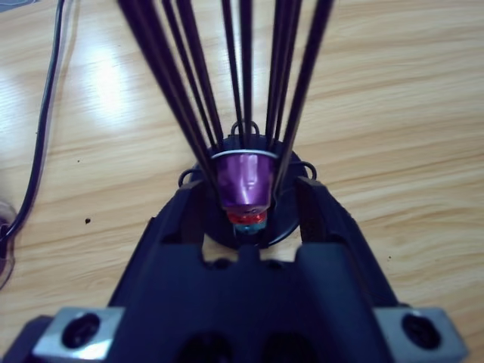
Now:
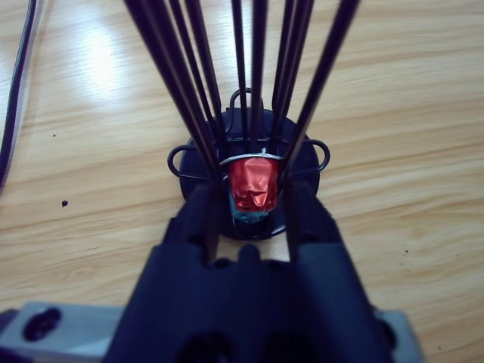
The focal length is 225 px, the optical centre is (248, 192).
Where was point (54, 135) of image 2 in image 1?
[78, 161]
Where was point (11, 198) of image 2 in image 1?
[39, 217]
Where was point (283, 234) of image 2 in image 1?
[280, 243]
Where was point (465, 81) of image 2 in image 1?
[441, 103]
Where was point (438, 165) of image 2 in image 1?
[416, 179]
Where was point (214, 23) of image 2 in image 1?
[215, 61]
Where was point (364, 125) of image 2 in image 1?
[349, 146]
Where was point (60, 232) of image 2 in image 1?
[84, 246]
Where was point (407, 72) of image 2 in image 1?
[387, 98]
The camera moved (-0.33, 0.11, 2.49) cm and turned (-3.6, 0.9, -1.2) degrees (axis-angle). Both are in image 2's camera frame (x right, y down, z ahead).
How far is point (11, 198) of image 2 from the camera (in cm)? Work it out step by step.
Same point in image 1: (39, 217)
Lens distortion: too large to triangulate
Estimated depth ≈ 17.5 cm
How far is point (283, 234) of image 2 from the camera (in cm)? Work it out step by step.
Same point in image 1: (280, 243)
Lens distortion: small
Without the rotation = (280, 243) rotated by (3.6, -0.9, 1.2) degrees = (275, 229)
Shift in x = 275 − 283 = -8 px, too small to triangulate
Estimated depth ≈ 16.7 cm
